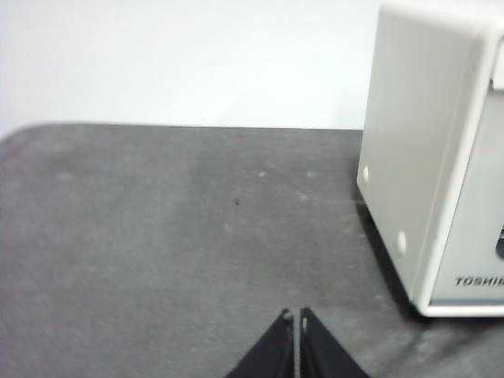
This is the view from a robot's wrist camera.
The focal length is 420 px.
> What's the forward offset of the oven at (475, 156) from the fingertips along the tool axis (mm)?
~121 millimetres
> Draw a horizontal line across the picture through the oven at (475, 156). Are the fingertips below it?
yes
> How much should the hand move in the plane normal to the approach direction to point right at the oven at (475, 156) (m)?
0.096 metres right, 0.024 metres up
